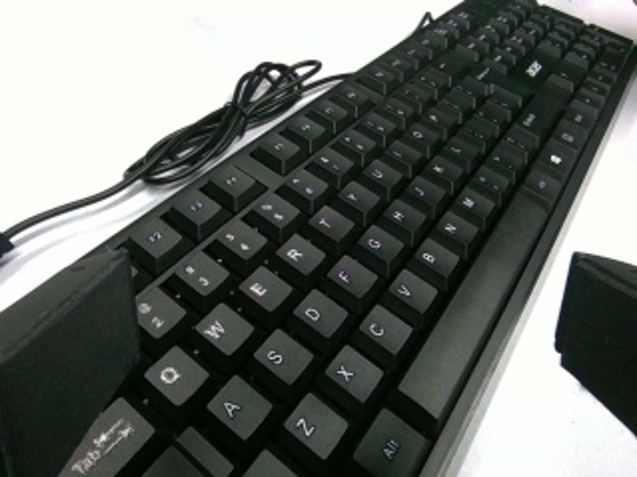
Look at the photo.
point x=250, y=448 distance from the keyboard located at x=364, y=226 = 8.9 cm
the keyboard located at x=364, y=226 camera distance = 16.9 cm
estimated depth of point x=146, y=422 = 11.1 cm
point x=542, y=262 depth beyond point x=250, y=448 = 6.4 cm
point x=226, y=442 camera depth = 11.4 cm
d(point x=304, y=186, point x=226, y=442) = 9.7 cm
